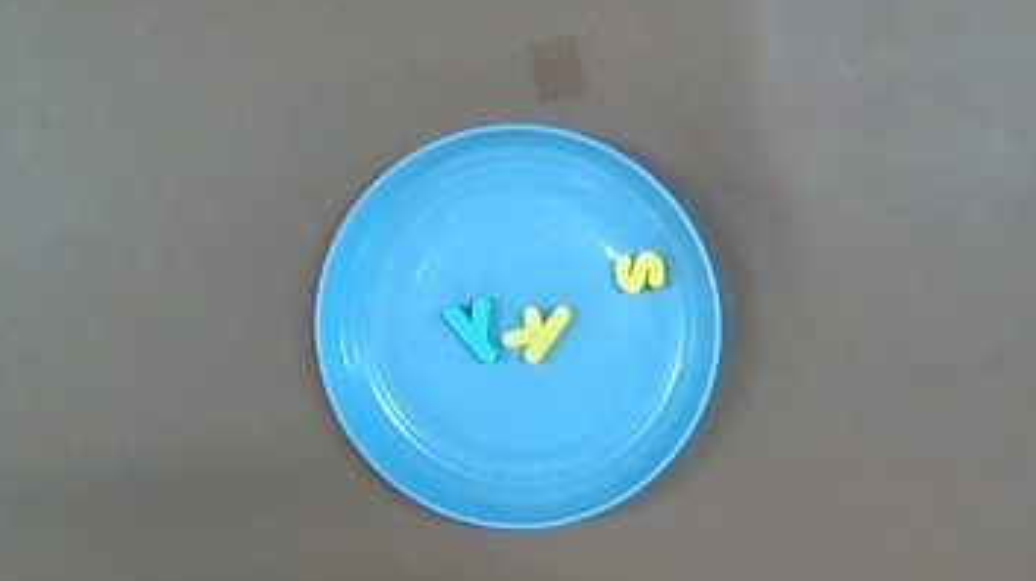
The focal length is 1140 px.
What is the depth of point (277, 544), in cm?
58.9
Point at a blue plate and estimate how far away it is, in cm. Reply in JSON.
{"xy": [506, 215], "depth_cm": 56.6}
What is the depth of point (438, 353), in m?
0.573
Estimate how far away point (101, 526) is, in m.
0.587
